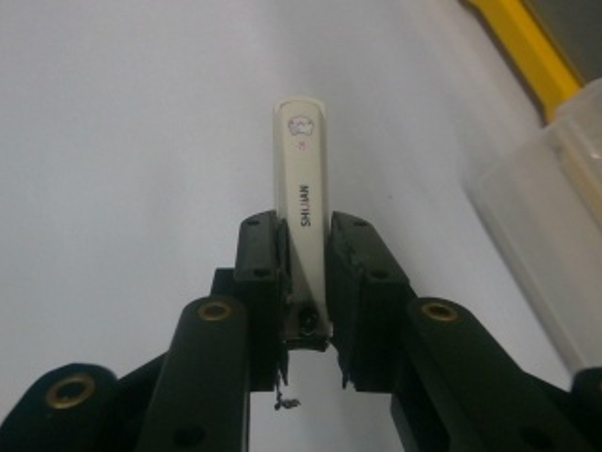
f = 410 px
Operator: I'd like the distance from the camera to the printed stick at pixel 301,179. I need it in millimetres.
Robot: 93mm
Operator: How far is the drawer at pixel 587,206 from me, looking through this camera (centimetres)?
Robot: 24.3cm
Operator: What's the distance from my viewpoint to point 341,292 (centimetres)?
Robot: 8.4cm
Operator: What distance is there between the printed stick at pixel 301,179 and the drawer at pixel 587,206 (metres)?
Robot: 0.220m
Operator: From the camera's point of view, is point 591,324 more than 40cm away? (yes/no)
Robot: No
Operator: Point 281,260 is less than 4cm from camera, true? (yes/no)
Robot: No
